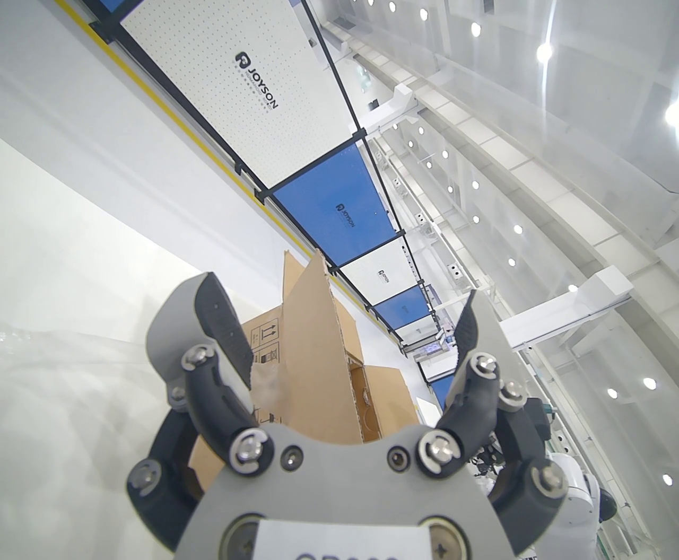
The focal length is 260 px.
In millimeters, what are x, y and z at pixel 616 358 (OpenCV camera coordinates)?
(7009, 2022, 6000)

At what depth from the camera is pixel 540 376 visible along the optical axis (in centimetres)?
737.0

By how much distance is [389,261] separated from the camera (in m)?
3.676

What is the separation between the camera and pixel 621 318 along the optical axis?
5562mm

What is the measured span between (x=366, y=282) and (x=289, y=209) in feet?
5.893

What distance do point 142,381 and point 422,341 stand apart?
6724mm

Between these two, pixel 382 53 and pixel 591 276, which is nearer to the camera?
pixel 591 276

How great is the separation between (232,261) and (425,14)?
30.642ft

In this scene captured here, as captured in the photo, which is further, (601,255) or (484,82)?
(484,82)

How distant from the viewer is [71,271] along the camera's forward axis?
0.912 ft

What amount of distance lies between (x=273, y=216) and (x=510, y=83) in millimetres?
7229

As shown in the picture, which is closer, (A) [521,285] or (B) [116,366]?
(B) [116,366]

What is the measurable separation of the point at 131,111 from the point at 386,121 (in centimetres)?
843.3

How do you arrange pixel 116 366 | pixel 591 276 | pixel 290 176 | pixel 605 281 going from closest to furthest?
pixel 116 366 → pixel 290 176 → pixel 605 281 → pixel 591 276

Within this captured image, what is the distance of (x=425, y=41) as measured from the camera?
7.306 m

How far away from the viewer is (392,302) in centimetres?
459.5

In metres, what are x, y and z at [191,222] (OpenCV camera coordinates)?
(-0.868, -0.325, 1.400)

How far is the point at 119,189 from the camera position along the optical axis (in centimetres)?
105.7

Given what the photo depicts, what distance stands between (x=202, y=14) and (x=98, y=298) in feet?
6.759

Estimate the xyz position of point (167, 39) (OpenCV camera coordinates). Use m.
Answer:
(-1.116, -1.511, 1.447)

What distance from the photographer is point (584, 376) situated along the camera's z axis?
23.292ft

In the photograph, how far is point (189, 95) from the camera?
170.8cm

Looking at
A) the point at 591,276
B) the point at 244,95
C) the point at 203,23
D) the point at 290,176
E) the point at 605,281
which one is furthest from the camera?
the point at 591,276
